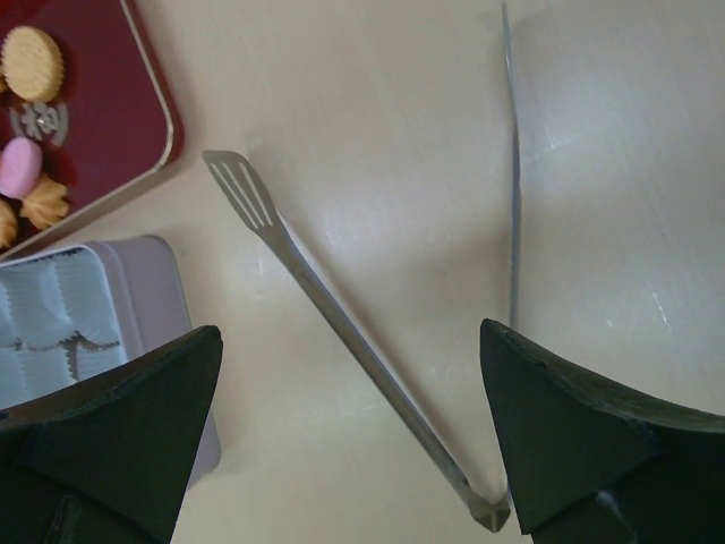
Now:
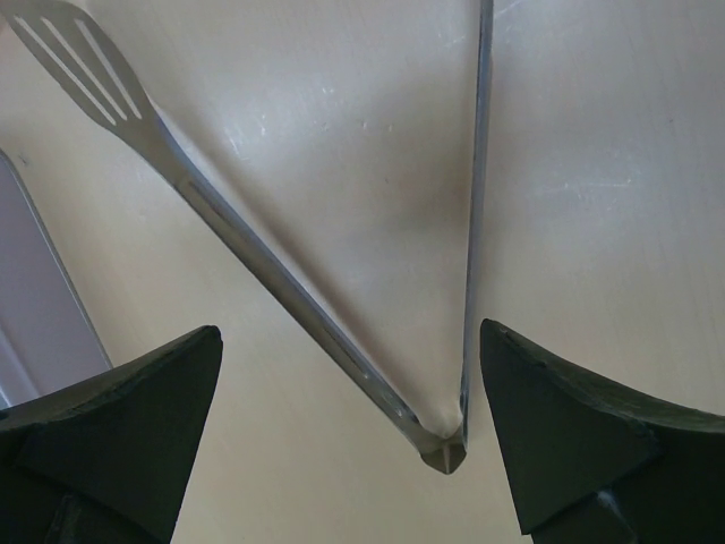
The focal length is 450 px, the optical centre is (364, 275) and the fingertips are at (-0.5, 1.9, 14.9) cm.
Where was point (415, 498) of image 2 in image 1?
out of view
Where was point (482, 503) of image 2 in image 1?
out of view
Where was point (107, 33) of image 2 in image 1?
[255, 170]
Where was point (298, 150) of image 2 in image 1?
[380, 250]
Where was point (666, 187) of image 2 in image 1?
[668, 287]
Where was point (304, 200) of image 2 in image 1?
[382, 287]
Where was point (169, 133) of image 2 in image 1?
[289, 235]
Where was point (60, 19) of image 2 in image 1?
[231, 163]
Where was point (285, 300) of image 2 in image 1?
[362, 367]
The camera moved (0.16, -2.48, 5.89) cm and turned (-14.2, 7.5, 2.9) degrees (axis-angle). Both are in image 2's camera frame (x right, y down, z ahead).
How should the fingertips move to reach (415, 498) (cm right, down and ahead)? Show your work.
In image 1: out of view, so can't triangulate
Depth by eye: about 26.2 cm
Right of the camera = (x - centre x) * depth / focal length = (415 - 364) * 26.2 / 450 = 3.0 cm
Down from the camera = (y - centre y) * depth / focal length = (498 - 275) * 26.2 / 450 = 13.0 cm
From the fingertips = (right, down, depth) - fingertips = (3.0, 13.0, 26.2) - (-0.5, 1.9, 14.9) = (3.5, 11.1, 11.3) cm
Between the fingers? no
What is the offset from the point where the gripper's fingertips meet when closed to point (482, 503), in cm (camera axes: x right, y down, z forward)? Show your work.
In image 1: out of view, so can't triangulate
Depth by eye: about 25.6 cm
Right of the camera = (x - centre x) * depth / focal length = (482 - 364) * 25.6 / 450 = 6.7 cm
Down from the camera = (y - centre y) * depth / focal length = (503 - 275) * 25.6 / 450 = 13.0 cm
From the fingertips = (right, down, depth) - fingertips = (6.7, 13.0, 25.6) - (-0.5, 1.9, 14.9) = (7.2, 11.1, 10.7) cm
Between the fingers? no
